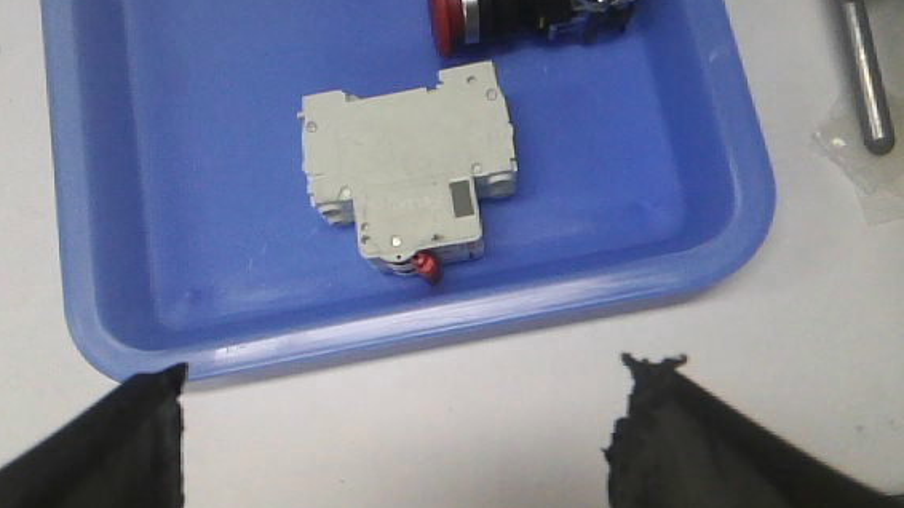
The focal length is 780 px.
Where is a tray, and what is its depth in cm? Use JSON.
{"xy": [192, 24], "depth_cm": 35.0}
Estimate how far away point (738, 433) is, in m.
0.090
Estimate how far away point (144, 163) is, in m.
0.337
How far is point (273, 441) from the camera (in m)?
0.311
